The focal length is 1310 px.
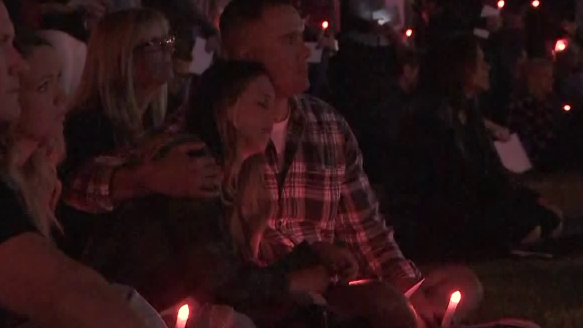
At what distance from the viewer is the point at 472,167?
7149 millimetres

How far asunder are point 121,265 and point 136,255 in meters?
0.05

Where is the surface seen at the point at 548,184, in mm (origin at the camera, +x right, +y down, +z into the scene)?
(1974, 157, 10080)

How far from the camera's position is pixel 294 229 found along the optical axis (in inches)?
185

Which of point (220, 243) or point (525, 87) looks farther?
point (525, 87)

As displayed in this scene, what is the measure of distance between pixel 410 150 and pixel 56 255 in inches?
211

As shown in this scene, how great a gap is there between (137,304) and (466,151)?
4776 millimetres

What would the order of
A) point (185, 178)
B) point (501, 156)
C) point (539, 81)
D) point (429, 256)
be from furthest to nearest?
point (539, 81) > point (501, 156) > point (429, 256) > point (185, 178)

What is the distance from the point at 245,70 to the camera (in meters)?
4.25

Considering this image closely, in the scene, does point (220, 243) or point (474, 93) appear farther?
point (474, 93)

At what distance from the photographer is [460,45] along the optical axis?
715cm

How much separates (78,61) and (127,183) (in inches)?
104

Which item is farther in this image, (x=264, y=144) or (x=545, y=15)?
(x=545, y=15)

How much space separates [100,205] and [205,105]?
54cm

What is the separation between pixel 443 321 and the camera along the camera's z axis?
15.8 ft

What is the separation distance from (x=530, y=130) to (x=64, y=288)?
9.03 meters

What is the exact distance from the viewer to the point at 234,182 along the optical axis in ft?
13.9

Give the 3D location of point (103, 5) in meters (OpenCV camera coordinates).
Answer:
(-1.11, -0.93, 7.65)

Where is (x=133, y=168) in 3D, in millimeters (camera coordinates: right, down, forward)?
(-463, 13, 3829)

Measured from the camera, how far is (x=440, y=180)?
23.4ft

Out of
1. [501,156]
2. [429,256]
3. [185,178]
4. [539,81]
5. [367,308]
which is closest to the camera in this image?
[185,178]

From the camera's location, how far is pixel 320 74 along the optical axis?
373 inches

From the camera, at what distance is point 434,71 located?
23.5ft
